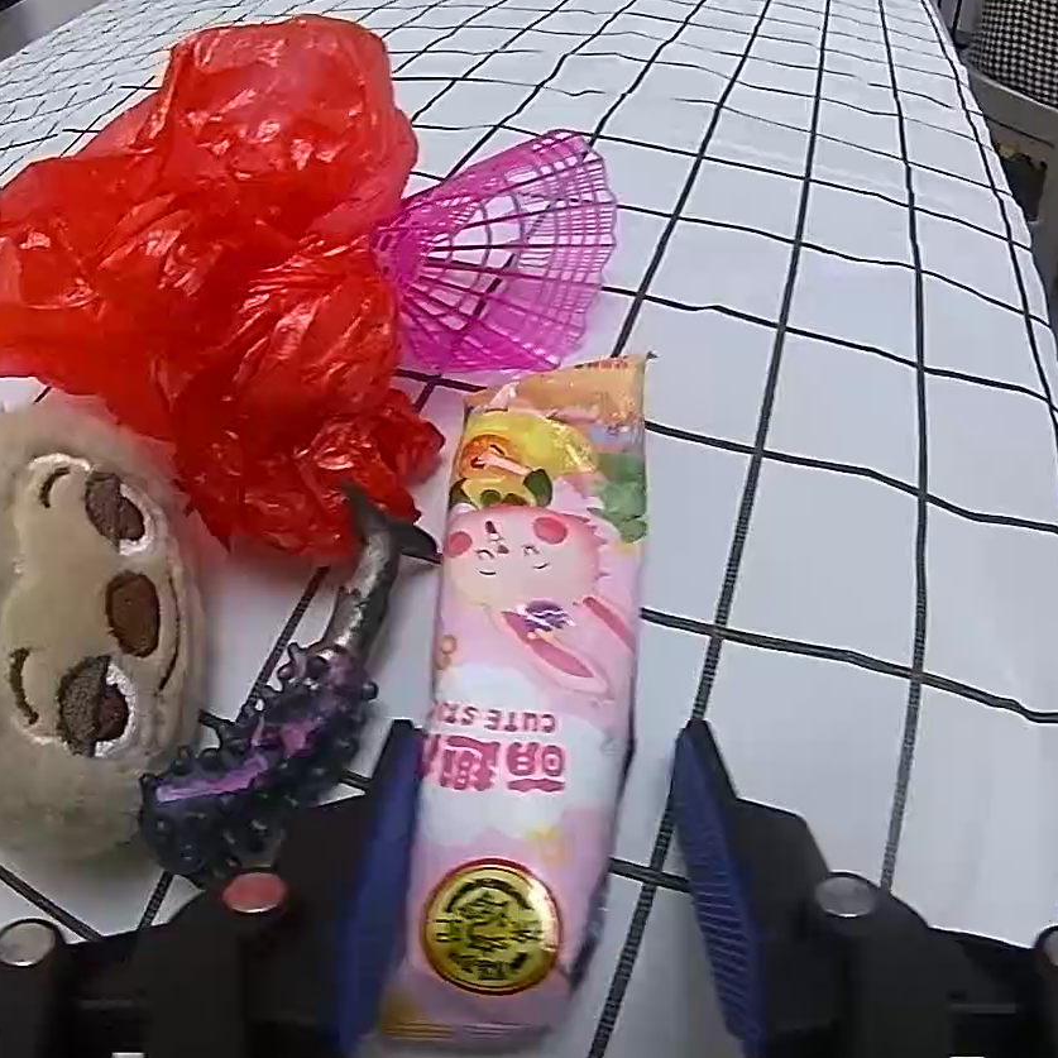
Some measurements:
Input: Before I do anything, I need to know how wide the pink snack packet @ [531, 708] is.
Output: roughly 31 mm
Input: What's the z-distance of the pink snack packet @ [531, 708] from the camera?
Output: roughly 111 mm
